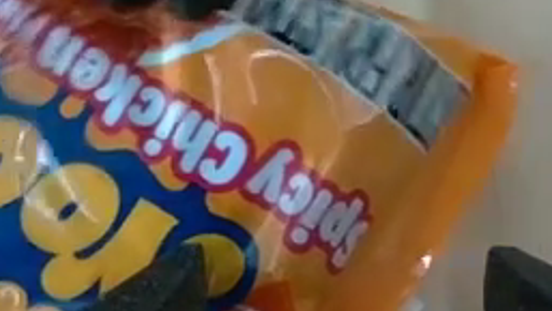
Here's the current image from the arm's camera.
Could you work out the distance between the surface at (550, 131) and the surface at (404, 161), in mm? About 42 millimetres.
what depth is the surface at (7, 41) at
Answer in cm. Its depth is about 11 centimetres.
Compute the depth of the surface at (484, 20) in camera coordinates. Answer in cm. About 14 centimetres.
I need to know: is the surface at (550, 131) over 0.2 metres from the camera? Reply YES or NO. NO
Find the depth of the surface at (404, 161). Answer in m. 0.11 metres from the camera.
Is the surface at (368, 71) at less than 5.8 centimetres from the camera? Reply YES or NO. NO
